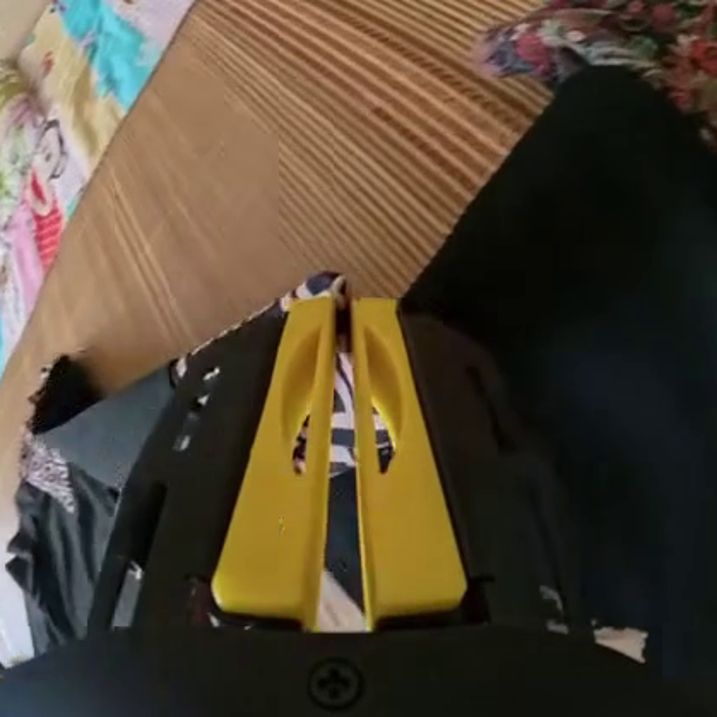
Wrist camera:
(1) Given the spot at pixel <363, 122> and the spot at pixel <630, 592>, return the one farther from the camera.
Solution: The spot at pixel <363, 122> is deeper.
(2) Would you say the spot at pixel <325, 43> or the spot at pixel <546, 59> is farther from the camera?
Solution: The spot at pixel <325, 43> is farther.
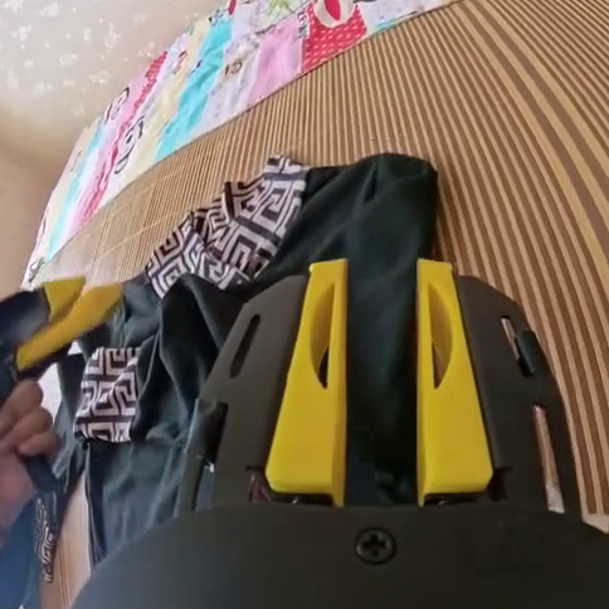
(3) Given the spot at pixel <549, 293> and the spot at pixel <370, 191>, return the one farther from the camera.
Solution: The spot at pixel <370, 191> is deeper.
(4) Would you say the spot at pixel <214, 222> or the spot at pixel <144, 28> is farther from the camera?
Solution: The spot at pixel <144, 28> is farther.
